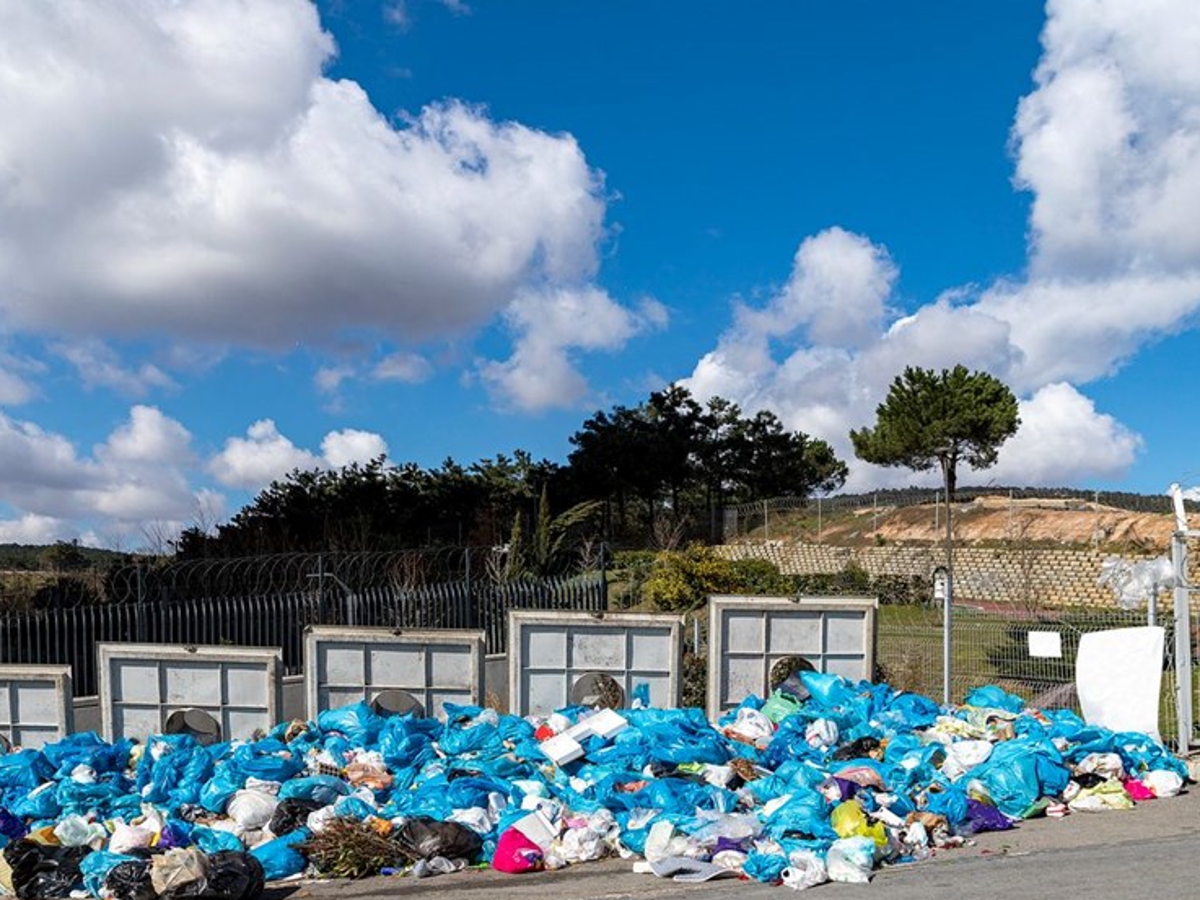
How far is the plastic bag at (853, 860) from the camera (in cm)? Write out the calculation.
Opposite edges: (825, 860), (875, 860)
Physical size ≈ 31.2 cm
Size in the image = 875 - 825 = 50 px
Focal length ≈ 1130 px
Distance = focal length × physical size / size in the image = 1130 × 31.2 / 50 = 705.1 cm
